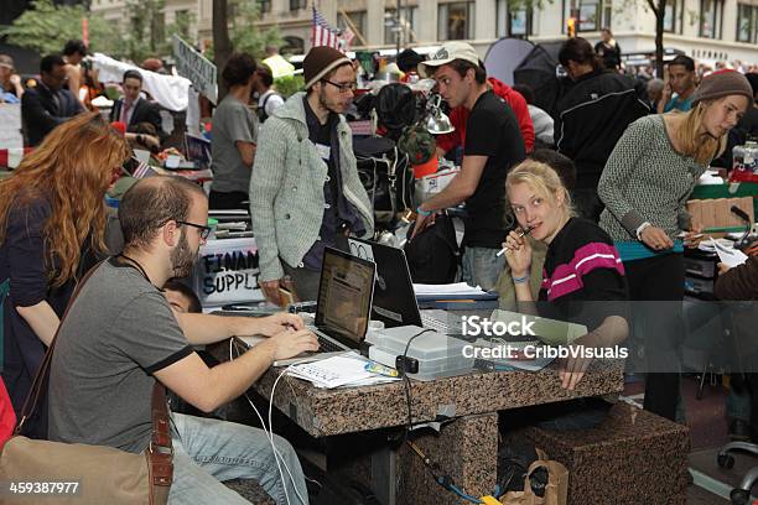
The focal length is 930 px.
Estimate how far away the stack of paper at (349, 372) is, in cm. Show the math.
Endpoints: (290, 376), (389, 367)
True span: about 31.5 cm
Span in the image = sqrt((389 - 290)^2 + (376 - 367)^2) = 99 px
Distance from the camera = focal length * true span / span in the image = 930 * 31.5 / 99 = 295.9 cm
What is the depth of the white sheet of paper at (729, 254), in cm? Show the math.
Endpoints: (710, 239), (744, 263)
True span: about 23.2 cm
Span in the image = sqrt((744 - 710)^2 + (263 - 239)^2) = 42 px
Distance from the camera = focal length * true span / span in the image = 930 * 23.2 / 42 = 513.7 cm
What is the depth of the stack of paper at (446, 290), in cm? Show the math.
Endpoints: (414, 294), (489, 294)
True span: about 31.2 cm
Span in the image = 489 - 414 = 75 px
Distance from the camera = focal length * true span / span in the image = 930 * 31.2 / 75 = 386.9 cm
